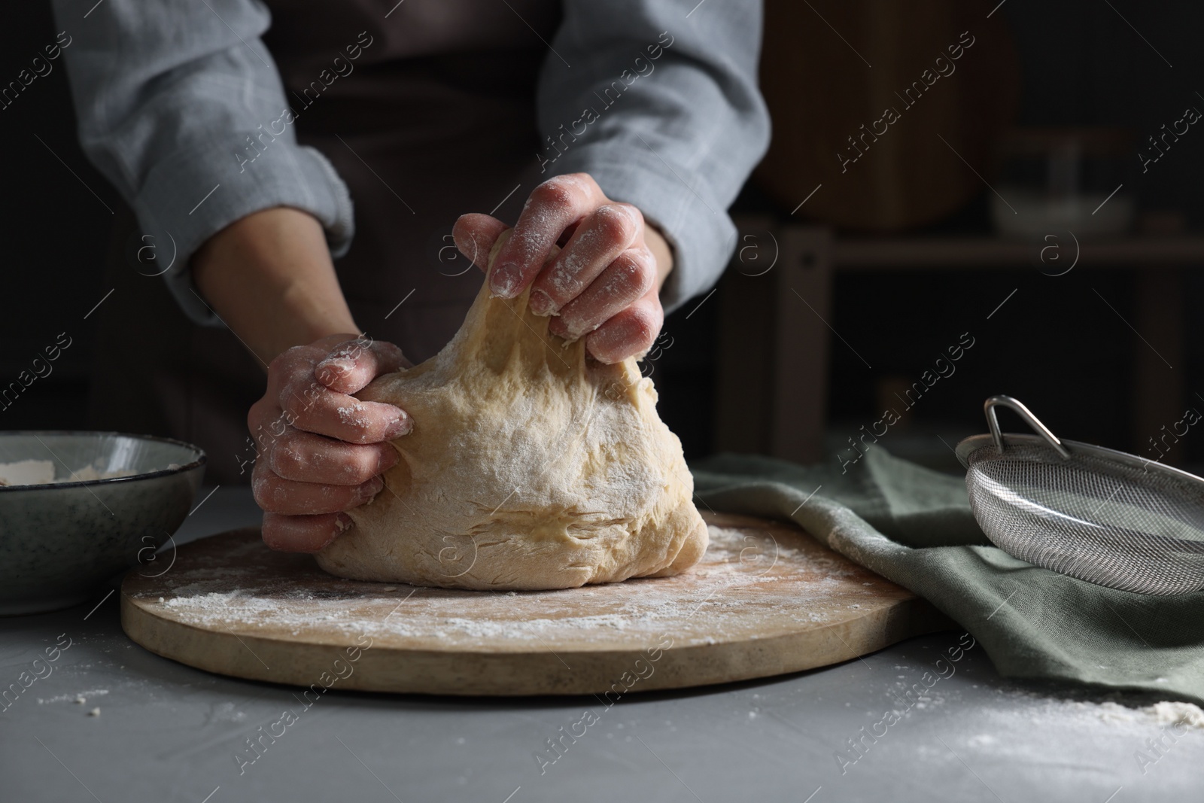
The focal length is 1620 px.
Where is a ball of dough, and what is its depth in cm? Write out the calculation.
Position in the image: (523, 469)
Edges: (385, 473), (685, 466)
Size in pixels = √((685 − 385)² + (473 − 466)²) = 300 px
Actual size ≈ 16.8 cm
Depth = focal length × actual size / size in pixels = 1620 × 16.8 / 300 = 90.7 cm
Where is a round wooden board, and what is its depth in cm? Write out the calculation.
Position in the image: (525, 634)
Edges: (122, 622), (941, 616)
Size in pixels = √((941 − 122)² + (622 − 616)²) = 819 px
Actual size ≈ 41.4 cm
Depth = focal length × actual size / size in pixels = 1620 × 41.4 / 819 = 81.9 cm
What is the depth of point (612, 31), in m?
1.19
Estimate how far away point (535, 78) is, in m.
1.32
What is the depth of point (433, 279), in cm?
130.8
